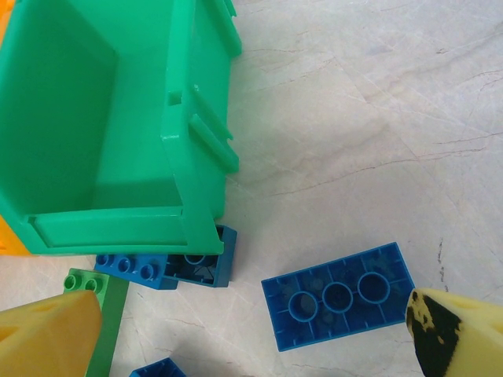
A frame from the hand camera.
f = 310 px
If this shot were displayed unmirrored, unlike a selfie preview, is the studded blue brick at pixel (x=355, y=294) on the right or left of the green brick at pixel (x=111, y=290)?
right
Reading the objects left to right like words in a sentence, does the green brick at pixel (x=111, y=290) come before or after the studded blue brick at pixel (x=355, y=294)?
before
